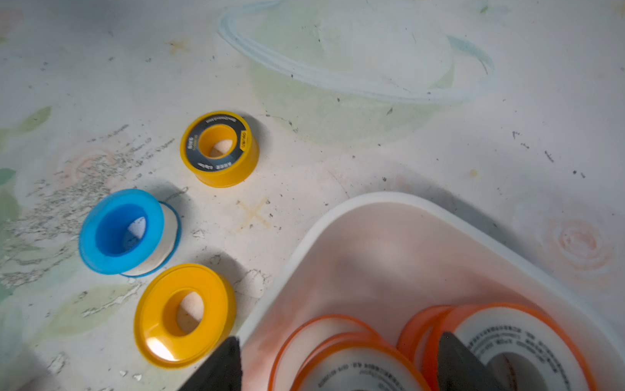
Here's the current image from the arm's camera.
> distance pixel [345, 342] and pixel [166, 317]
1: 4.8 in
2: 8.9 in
1
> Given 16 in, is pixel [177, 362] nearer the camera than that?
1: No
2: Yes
2
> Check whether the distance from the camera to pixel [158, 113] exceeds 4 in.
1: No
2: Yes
2
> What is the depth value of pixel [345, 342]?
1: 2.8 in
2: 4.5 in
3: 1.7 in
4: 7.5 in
2
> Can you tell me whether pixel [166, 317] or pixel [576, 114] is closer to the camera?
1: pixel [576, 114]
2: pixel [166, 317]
2
